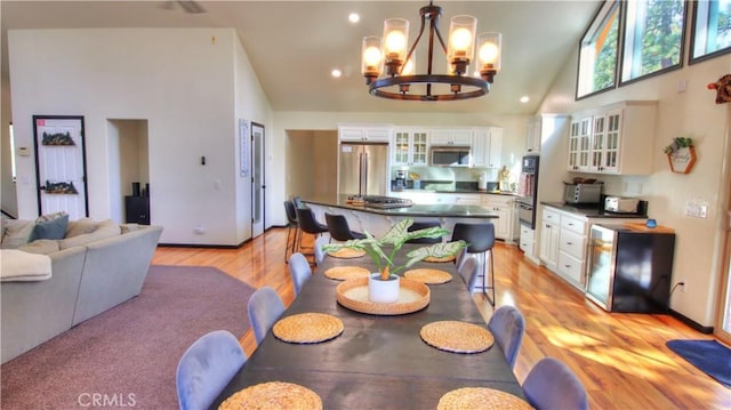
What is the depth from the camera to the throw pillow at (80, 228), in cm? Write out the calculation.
Edges: (66, 230), (101, 222)
Physical size parallel to the image plane ≈ 35.3 cm
Size in pixels = √((101 - 66)² + (230 - 222)²) = 36 px
Focal length ≈ 400 px
Depth = focal length × physical size / size in pixels = 400 × 35.3 / 36 = 392.2 cm
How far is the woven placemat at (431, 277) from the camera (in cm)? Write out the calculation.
Edges: (403, 276), (452, 276)
Physical size parallel to the image plane ≈ 29.6 cm
Size in pixels = 452 - 403 = 49 px
Depth = focal length × physical size / size in pixels = 400 × 29.6 / 49 = 241.6 cm
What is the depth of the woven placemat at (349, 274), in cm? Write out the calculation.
Edges: (324, 274), (370, 272)
Physical size parallel to the image plane ≈ 28.4 cm
Size in pixels = √((370 - 324)² + (274 - 272)²) = 46 px
Depth = focal length × physical size / size in pixels = 400 × 28.4 / 46 = 247.0 cm
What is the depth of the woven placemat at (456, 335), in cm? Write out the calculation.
Edges: (419, 332), (494, 341)
Physical size parallel to the image plane ≈ 30.1 cm
Size in pixels = √((494 - 419)² + (341 - 332)²) = 76 px
Depth = focal length × physical size / size in pixels = 400 × 30.1 / 76 = 158.4 cm
